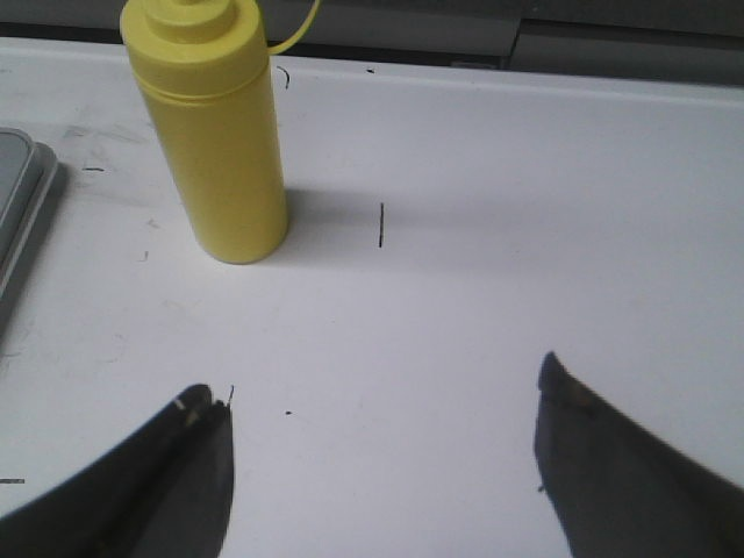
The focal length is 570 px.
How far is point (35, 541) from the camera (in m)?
0.064
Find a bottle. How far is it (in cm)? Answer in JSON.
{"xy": [198, 51], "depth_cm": 24.0}
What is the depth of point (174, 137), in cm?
27.3
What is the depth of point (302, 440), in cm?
32.3
